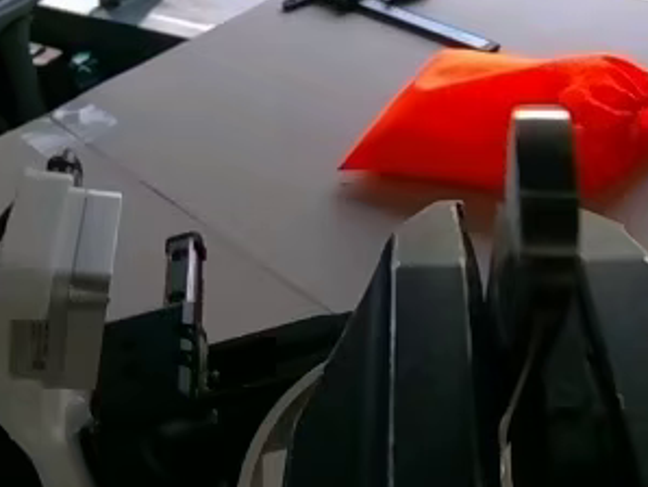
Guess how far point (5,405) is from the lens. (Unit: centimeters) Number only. 24.1
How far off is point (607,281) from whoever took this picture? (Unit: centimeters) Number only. 7.5
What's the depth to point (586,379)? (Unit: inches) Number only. 2.7
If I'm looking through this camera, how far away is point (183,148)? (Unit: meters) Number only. 0.648
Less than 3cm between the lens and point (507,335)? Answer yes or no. no
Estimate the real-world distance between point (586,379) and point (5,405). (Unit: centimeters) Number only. 20.4
